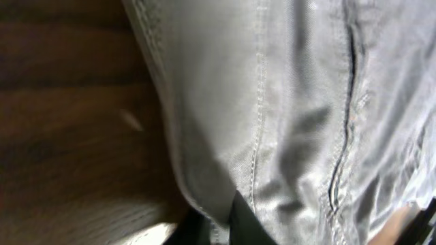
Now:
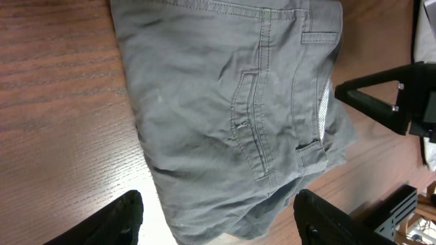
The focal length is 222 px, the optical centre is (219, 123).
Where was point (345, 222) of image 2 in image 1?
on the gripper
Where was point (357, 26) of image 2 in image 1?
out of view
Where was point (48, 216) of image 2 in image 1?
out of view
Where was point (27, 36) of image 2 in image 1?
out of view
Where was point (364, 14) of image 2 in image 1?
out of view
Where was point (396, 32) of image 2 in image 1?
out of view
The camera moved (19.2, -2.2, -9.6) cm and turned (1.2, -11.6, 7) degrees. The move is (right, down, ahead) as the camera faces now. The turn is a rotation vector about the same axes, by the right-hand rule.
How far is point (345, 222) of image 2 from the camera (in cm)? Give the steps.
Same point in image 1: it moves with the camera, so can't triangulate
Estimated depth ≈ 6.5 cm
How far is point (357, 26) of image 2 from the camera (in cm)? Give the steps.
Same point in image 1: out of view, so can't triangulate
Estimated depth ≈ 34.2 cm
